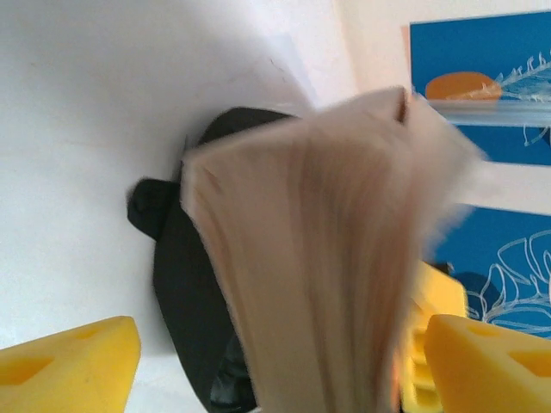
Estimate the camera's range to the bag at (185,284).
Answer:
Around 10.6 in
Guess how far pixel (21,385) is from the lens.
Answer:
Around 2.4 in
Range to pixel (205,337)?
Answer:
Around 10.2 in
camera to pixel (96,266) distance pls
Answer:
Around 9.5 in
